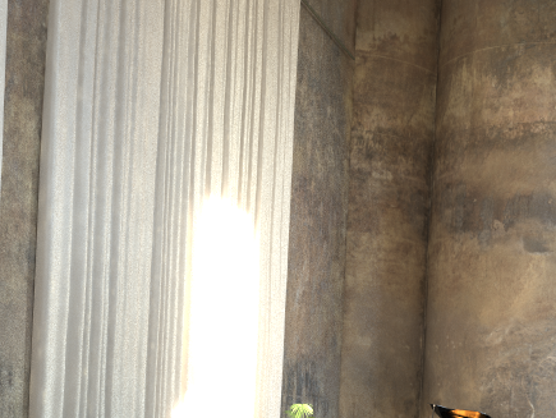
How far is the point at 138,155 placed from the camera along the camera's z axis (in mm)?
15237

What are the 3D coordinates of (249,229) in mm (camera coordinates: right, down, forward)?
(-448, 339, 18664)

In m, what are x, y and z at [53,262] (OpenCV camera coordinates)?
(-2.50, 0.63, 13.13)

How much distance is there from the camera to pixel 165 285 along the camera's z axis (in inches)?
617

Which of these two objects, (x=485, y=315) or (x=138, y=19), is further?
(x=485, y=315)

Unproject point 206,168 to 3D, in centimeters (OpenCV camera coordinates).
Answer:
(-103, -56, 1729)

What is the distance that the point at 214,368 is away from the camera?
1727 centimetres

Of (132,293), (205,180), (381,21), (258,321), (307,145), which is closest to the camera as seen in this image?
(132,293)

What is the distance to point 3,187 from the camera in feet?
41.6

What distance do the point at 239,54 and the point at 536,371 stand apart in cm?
869

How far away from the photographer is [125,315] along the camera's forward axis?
48.2 ft

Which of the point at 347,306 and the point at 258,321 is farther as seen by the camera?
the point at 347,306

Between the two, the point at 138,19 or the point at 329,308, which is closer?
the point at 138,19

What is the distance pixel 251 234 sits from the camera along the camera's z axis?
61.9 feet

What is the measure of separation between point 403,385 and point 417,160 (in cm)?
492

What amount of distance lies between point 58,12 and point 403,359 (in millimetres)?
13001

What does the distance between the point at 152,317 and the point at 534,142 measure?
10.7 metres

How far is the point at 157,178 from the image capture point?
15.8 meters

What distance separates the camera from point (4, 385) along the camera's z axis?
12428mm

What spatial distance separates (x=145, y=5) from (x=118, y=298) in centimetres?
383

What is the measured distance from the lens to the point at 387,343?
24.2 meters

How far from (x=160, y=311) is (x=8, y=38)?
4.22 metres

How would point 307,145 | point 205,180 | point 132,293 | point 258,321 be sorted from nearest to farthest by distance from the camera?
point 132,293, point 205,180, point 258,321, point 307,145
